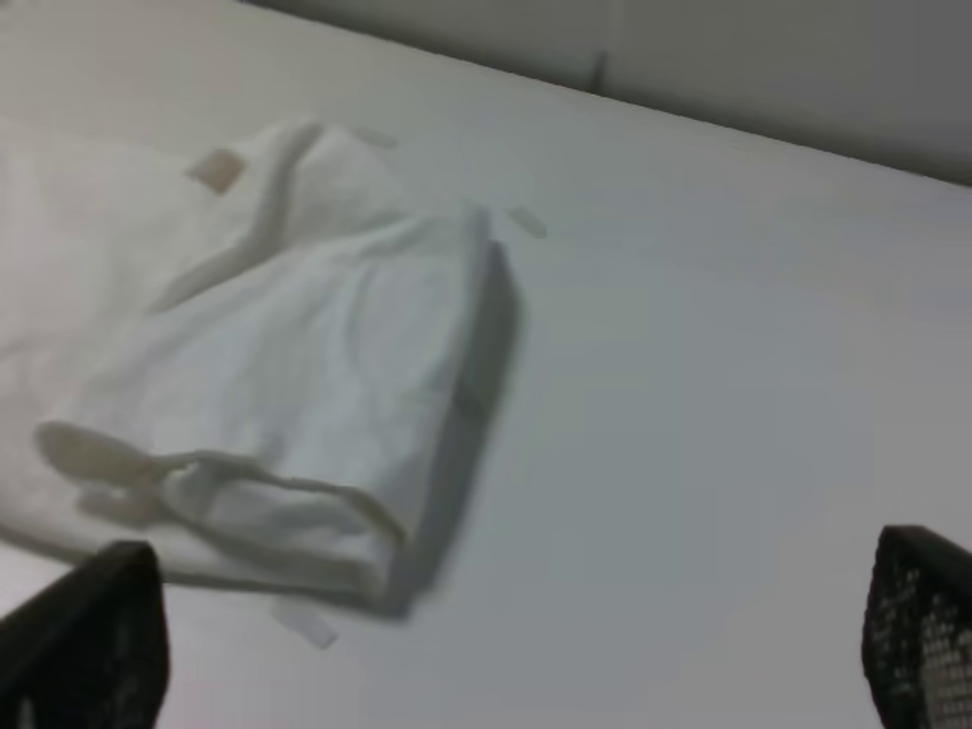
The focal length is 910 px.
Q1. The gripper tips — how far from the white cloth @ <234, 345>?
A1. About 303 millimeters straight-line.

